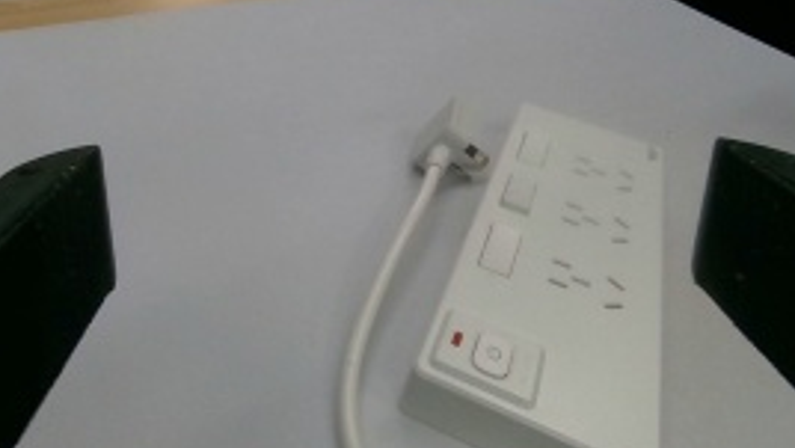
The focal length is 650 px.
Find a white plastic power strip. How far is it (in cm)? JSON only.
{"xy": [538, 369], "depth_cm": 23.2}
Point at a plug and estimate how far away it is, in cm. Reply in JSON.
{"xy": [446, 134], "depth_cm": 33.8}
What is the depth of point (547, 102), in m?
0.44
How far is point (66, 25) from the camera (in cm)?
43.8
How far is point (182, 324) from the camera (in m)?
0.26
